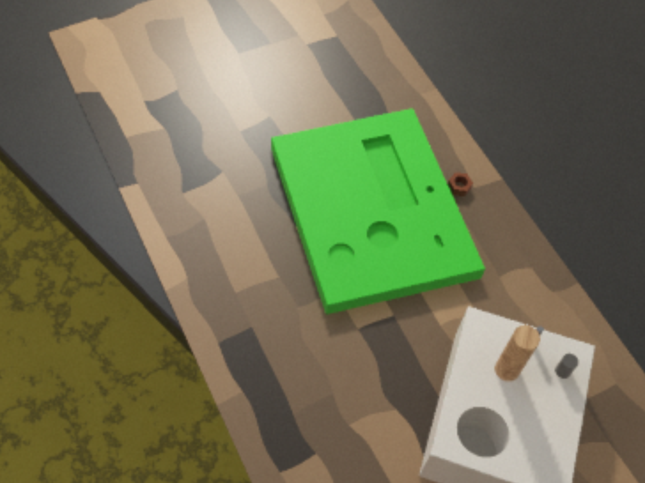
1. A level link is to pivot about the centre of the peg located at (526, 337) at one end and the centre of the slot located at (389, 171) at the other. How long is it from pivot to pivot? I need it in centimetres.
18.3
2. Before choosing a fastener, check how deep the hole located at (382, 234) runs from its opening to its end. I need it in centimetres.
0.6
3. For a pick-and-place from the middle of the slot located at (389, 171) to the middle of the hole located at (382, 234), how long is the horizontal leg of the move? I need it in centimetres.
5.7
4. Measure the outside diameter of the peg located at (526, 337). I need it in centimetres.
1.6
